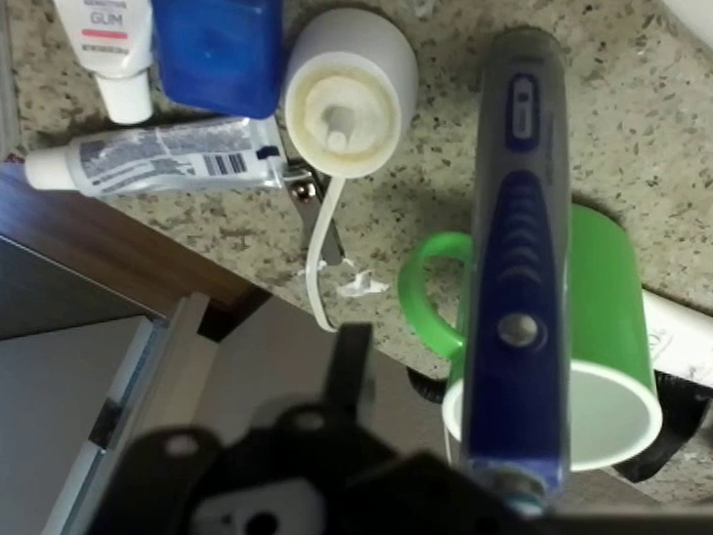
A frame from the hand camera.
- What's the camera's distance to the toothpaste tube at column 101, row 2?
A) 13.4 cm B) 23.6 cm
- B
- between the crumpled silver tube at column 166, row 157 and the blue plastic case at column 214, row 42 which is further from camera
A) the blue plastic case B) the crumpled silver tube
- B
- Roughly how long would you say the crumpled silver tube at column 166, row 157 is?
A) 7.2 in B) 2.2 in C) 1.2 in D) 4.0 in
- D
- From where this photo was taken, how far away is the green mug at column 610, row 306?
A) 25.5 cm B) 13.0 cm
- A
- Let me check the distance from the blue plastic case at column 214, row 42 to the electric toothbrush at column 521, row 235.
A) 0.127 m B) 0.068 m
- A
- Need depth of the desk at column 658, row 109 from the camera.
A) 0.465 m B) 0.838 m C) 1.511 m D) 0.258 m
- D
